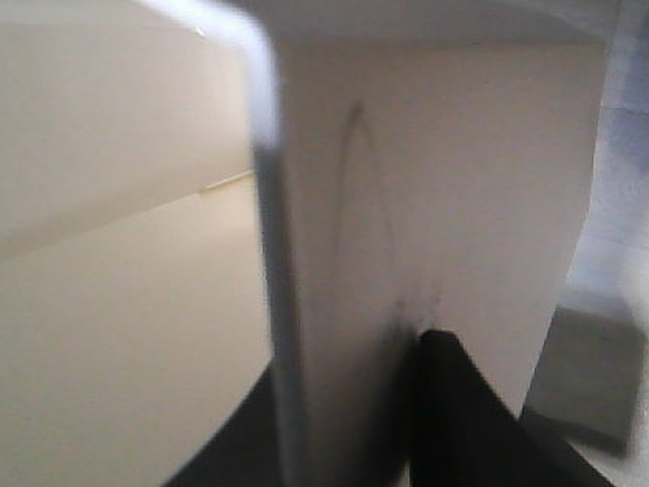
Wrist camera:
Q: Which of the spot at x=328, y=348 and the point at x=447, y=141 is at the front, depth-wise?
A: spot at x=328, y=348
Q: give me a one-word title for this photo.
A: blurry
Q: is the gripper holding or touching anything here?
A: it's too blurry to say for sure, but dark shapes at the bottom are right up against a pale upright surface.
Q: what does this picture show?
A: a blurry close-up of a pale, flat upright surface with a light edge, with dark shapes at the bottom, beige surfaces to the left and a greyish area to the right.
